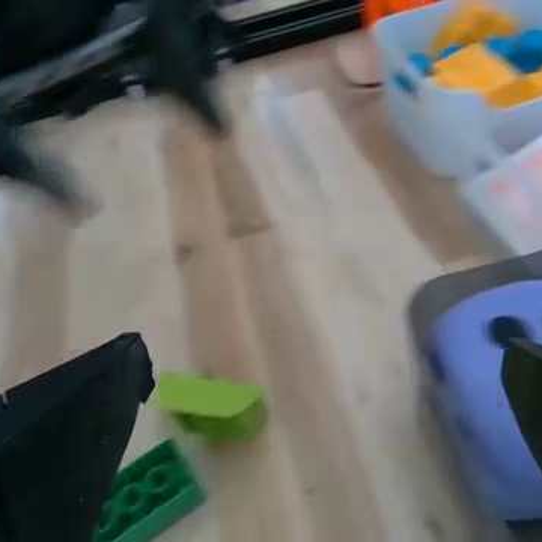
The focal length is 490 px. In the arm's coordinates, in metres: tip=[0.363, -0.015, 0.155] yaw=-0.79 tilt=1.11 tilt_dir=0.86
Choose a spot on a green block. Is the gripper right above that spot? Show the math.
Green block: at (217, 407)
Spot straight below the gripper: below the image
Error right in the image ≈ -0.068 m
Error up in the image ≈ 0.063 m
Image right, in the arm's axes = (cos(yaw), sin(yaw)) = (cos(-0.79), sin(-0.79)) = (0.704, -0.710)
Image up, in the arm's axes = (-sin(yaw), cos(yaw)) = (0.710, 0.704)
Move = error right · image right + error up · image up = -0.068 · (0.704, -0.710) + 0.063 · (0.710, 0.704) = (-0.003, 0.093) m
New position = tip + move = (0.363, -0.015) + (-0.003, 0.093) = (0.360, 0.078) m
Distance to move = √((-0.003)² + 0.093²) = 0.093 m
Lined up (within 0.02 m)? 0.093 ≥ 0.02, so no
